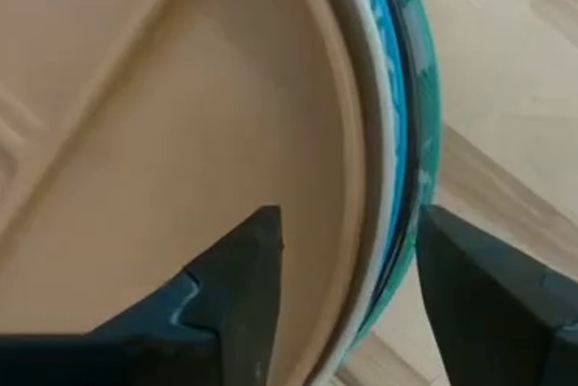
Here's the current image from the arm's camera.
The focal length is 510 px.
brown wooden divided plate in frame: true
